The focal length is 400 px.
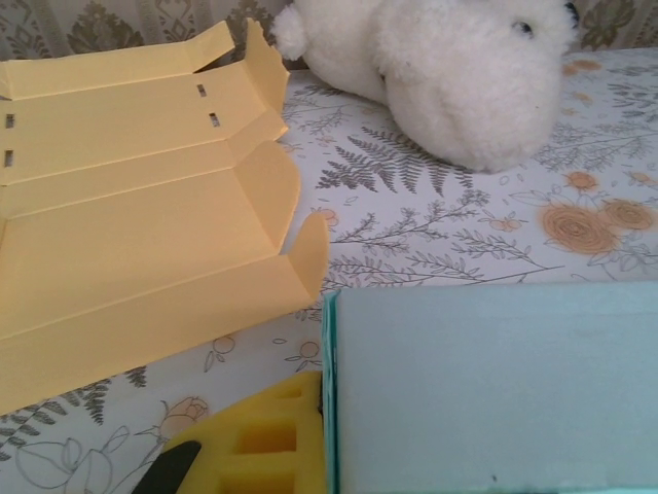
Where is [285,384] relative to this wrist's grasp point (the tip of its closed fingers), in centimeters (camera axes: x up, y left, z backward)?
(0.5, 1.2, 0.9)

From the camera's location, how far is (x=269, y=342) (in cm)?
18.5

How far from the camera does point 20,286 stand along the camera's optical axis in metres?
0.197

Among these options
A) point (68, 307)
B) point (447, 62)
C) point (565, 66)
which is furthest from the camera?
point (565, 66)

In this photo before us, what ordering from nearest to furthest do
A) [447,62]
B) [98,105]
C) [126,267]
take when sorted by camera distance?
[126,267] < [447,62] < [98,105]

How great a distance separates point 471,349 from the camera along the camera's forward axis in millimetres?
65

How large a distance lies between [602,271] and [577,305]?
7.14 inches

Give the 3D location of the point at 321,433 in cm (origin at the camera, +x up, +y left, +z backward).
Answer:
(-3.0, 0.2, -6.4)

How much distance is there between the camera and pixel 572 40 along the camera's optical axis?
0.805ft

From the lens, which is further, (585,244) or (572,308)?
(585,244)

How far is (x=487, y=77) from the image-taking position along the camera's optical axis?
0.740ft

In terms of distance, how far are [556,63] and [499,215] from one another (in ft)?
0.316

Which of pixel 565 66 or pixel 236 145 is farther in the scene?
pixel 565 66

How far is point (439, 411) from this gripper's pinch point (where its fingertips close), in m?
0.040

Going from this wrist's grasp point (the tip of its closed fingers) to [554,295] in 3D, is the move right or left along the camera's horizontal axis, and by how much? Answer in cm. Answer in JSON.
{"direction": "right", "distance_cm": 3.9}

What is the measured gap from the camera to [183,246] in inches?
8.63

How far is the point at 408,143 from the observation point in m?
0.309

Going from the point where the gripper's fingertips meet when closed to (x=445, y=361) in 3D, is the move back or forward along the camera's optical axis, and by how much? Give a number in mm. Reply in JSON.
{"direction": "back", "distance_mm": 30}

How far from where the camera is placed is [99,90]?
33.5 centimetres

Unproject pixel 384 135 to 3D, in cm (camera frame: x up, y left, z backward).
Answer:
(8.9, -4.1, -31.8)

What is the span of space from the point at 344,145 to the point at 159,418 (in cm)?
22.1

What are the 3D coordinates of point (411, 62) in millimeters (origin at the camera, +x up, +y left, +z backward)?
(109, -47, -235)

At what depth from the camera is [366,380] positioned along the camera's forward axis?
2.44 inches

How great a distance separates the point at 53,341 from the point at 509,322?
18.4 cm

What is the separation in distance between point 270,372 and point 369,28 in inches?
9.19

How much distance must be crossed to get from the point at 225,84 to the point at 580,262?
0.304 metres

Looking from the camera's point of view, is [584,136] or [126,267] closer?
[126,267]
